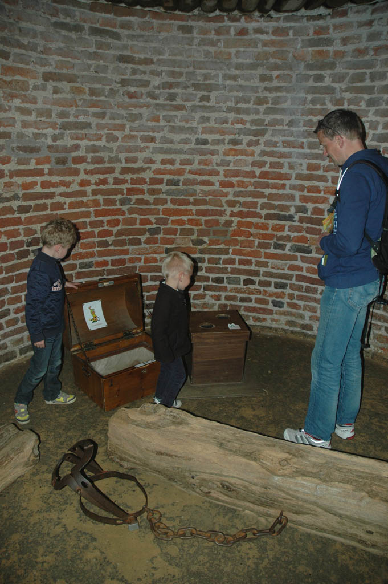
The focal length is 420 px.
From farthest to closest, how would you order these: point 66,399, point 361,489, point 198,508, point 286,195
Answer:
1. point 286,195
2. point 66,399
3. point 198,508
4. point 361,489

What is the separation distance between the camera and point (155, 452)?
2764mm

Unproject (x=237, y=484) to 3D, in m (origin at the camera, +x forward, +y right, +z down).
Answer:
(2.58, 0.27, 1.18)

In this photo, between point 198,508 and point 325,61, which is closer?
point 198,508

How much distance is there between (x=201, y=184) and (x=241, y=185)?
446 millimetres

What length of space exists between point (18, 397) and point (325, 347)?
8.28 feet

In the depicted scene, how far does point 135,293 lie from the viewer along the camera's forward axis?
434cm

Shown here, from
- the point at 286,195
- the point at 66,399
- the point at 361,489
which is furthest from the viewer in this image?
the point at 286,195

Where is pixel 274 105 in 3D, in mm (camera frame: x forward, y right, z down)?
(4391, 841, -1947)

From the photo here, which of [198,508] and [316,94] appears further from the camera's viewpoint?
[316,94]

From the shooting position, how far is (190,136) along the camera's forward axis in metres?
4.52

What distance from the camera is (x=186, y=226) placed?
15.8ft

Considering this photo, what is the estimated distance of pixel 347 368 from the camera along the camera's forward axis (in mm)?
3215

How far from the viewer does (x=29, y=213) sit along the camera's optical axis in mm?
4043

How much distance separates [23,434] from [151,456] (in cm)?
96

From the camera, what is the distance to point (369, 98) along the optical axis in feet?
13.4

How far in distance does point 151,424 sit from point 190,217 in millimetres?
2637

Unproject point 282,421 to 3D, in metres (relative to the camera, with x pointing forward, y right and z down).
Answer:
(3.64, 0.77, 1.12)

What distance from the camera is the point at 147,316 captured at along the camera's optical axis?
511 centimetres

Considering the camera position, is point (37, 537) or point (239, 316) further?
point (239, 316)

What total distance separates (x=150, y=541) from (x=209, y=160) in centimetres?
363

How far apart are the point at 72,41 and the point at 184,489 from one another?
3981mm

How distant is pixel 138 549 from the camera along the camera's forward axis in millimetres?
2504
